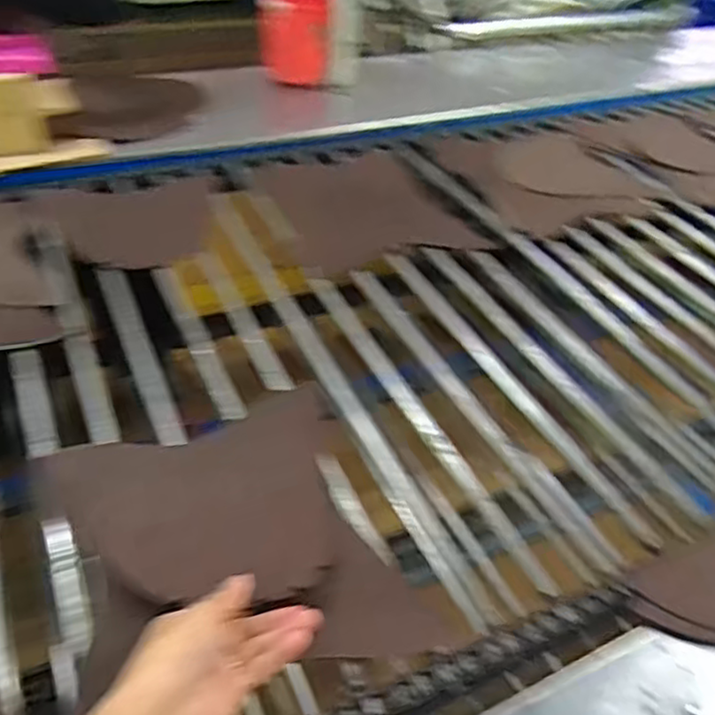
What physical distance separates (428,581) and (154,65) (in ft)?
8.184

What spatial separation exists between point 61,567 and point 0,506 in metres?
0.083

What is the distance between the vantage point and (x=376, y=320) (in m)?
0.811

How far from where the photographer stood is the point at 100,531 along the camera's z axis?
569mm

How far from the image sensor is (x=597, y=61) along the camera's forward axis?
172.3cm

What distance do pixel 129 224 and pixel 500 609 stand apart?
2.186ft

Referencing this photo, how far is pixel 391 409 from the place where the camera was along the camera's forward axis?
70.5 centimetres

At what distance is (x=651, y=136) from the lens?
1.283m

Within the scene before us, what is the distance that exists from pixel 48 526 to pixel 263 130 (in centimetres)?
95.0

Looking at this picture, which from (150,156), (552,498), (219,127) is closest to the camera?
(552,498)

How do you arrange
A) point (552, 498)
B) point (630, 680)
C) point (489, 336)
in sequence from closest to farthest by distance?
point (630, 680) < point (552, 498) < point (489, 336)

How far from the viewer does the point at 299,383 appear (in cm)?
71.6

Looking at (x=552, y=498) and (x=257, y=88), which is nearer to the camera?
(x=552, y=498)

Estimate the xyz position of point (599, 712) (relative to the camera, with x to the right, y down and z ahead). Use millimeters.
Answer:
(165, 242, 473)

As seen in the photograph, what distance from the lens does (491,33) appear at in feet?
5.232

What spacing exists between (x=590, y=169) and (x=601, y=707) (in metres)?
0.903

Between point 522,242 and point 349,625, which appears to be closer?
point 349,625

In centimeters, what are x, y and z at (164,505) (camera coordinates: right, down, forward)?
(-16.7, 12.8, 60.0)

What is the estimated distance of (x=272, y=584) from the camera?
0.519 metres

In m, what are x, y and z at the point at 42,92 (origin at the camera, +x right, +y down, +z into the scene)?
(-0.454, -0.382, 1.001)

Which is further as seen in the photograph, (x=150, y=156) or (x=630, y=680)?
(x=150, y=156)

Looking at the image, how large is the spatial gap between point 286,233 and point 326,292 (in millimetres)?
148

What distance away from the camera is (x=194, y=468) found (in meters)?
0.633
